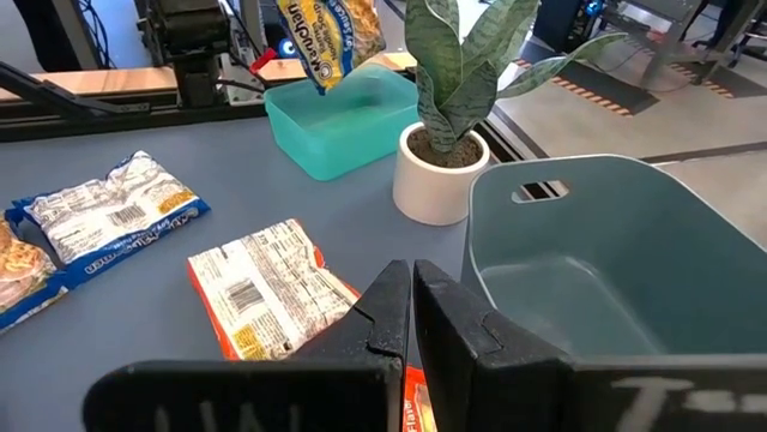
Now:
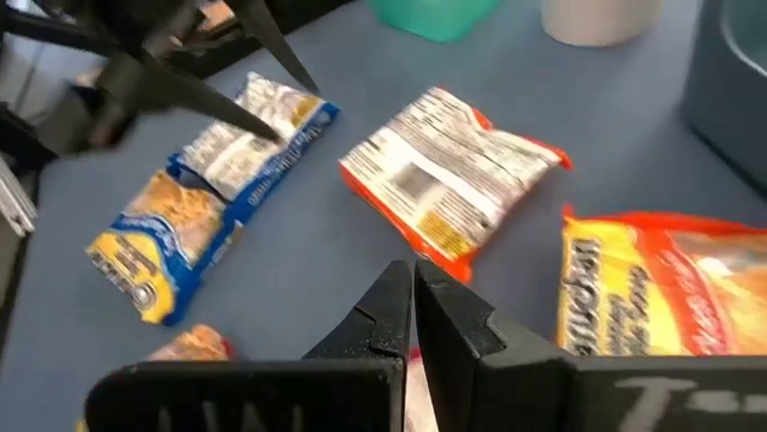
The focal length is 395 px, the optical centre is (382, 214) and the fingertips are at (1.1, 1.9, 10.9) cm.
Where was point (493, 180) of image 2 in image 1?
[305, 311]
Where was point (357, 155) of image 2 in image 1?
[206, 258]
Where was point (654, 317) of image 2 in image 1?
out of view
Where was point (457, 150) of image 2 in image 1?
[287, 278]
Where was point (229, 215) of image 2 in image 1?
[56, 279]
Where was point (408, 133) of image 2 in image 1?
[255, 252]
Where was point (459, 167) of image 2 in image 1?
[283, 292]
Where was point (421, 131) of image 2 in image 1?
[267, 253]
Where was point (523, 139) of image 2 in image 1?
[341, 283]
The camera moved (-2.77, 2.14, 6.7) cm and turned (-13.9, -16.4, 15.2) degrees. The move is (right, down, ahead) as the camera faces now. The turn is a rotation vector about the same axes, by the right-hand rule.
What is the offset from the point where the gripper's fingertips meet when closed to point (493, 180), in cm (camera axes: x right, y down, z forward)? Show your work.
Match in image 1: (305, 311)
Lens distortion: small
With the camera's turn undone = (305, 311) rotated by (13.9, 16.4, -15.2) degrees = (434, 215)
Shift in x = 434 - 493 = -59 px
Pixels from centre = 434 - 382 = 52 px
Depth = (focal length · move right - pixels from centre · move ahead) / shift = (395 · (-2.77) - 52 · 6.7) / (-59) = (-1094.15 - 348.4) / (-59) = -1442.55 / (-59) = 24.4 cm
Right of the camera = (x - centre x) · depth / focal length = (493 - 382) · 24.4 / 395 = 6.9 cm
Down from the camera = (y - centre y) · depth / focal length = (180 - 214) · 24.4 / 395 = -2.1 cm
Offset = (right, down, depth) - fingertips = (6.9, -2.1, 24.4) - (1.1, 1.9, 10.9) = (5.8, -4.0, 13.5) cm
Would closing now pinch that exact spot? no
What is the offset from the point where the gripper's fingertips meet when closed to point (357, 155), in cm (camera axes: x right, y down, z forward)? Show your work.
Match in image 1: (206, 258)
Lens distortion: small
With the camera's turn undone = (206, 258) rotated by (13.9, 16.4, -15.2) degrees = (333, 189)
Shift in y = 189 - 155 = 34 px
Pixels from centre = 189 - 214 = -25 px
Depth = (focal length · move down - pixels from centre · move ahead) / shift = (395 · 2.14 - (-25) · 6.7) / 34 = (845.3 - (-167.5)) / 34 = 1012.8 / 34 = 29.8 cm
Right of the camera = (x - centre x) · depth / focal length = (357 - 382) · 29.8 / 395 = -1.9 cm
Down from the camera = (y - centre y) · depth / focal length = (155 - 214) · 29.8 / 395 = -4.5 cm
Offset = (right, down, depth) - fingertips = (-1.9, -4.5, 29.8) - (1.1, 1.9, 10.9) = (-3.0, -6.4, 18.9) cm
Would closing now pinch that exact spot? no
